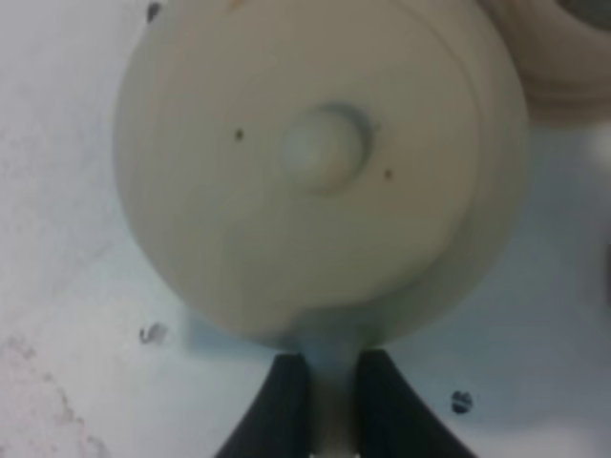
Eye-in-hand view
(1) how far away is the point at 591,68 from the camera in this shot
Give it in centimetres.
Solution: 14.7
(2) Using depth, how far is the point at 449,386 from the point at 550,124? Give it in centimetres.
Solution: 8.0
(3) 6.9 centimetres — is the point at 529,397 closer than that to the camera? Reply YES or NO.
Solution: NO.
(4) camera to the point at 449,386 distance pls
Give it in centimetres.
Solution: 16.7
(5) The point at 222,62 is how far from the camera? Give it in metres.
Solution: 0.135
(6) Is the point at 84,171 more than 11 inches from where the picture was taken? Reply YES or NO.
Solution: NO.
